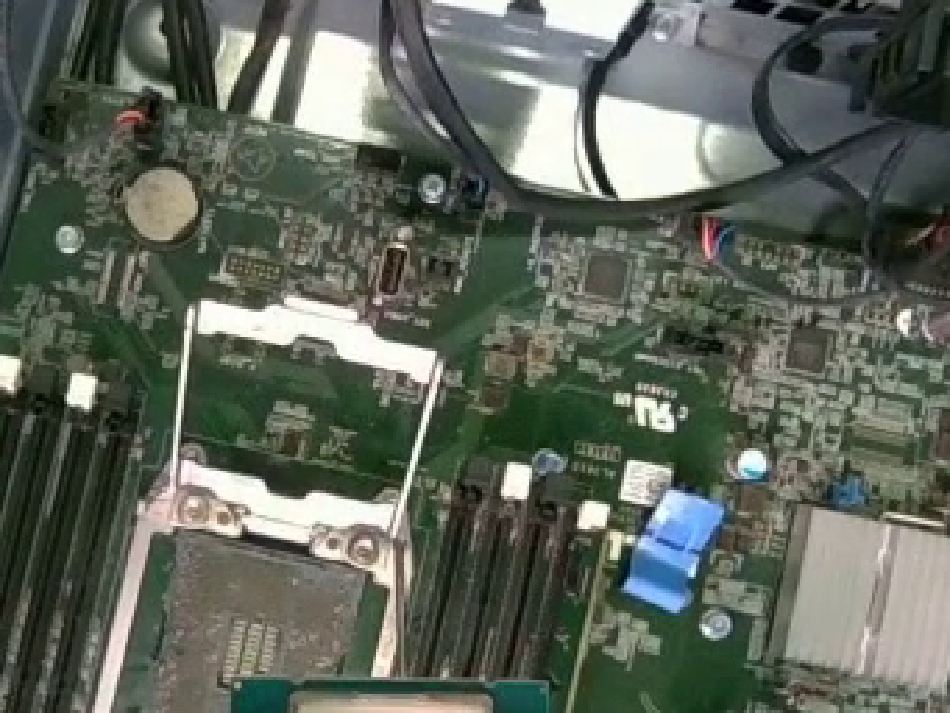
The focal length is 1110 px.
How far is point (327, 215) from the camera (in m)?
0.305
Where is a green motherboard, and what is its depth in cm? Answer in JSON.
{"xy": [611, 371], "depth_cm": 30.2}
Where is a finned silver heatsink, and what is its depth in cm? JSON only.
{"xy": [870, 586], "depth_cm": 28.7}
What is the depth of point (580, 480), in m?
0.297
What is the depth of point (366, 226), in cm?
30.4
